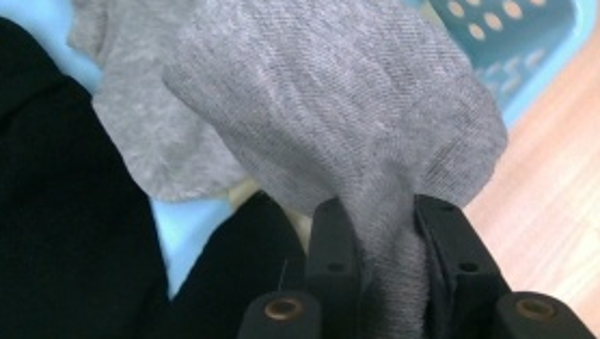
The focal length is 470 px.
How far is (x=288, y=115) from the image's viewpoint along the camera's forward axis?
0.104 m

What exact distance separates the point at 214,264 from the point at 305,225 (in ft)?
0.155

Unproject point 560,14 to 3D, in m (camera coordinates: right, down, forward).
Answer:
(0.099, -0.059, 0.173)

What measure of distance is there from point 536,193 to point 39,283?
0.257m

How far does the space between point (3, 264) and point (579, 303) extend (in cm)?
30.2

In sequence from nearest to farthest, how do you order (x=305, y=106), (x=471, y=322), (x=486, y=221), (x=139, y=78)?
(x=471, y=322) < (x=305, y=106) < (x=139, y=78) < (x=486, y=221)

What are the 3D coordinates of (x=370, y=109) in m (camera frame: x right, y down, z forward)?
(0.016, -0.014, 0.106)

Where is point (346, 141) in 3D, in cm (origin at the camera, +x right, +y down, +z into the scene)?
(1.0, -0.6, 10.2)

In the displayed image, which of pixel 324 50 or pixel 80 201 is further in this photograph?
pixel 80 201

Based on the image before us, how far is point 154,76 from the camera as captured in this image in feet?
0.706

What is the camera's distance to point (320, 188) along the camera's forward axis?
4.82 inches

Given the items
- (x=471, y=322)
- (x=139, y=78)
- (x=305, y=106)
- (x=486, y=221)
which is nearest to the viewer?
(x=471, y=322)

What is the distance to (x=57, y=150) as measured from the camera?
0.213m

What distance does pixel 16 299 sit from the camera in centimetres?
21.7

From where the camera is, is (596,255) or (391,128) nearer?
(391,128)

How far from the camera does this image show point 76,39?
0.735 ft

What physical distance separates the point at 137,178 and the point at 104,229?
0.100 feet

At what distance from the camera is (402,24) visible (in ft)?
0.385

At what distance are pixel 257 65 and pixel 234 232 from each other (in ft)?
0.447

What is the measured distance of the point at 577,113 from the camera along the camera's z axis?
0.835 feet

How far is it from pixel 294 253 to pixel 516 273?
131 millimetres

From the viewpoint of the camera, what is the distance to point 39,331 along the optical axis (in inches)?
8.60

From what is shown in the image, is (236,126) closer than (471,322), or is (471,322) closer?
(471,322)
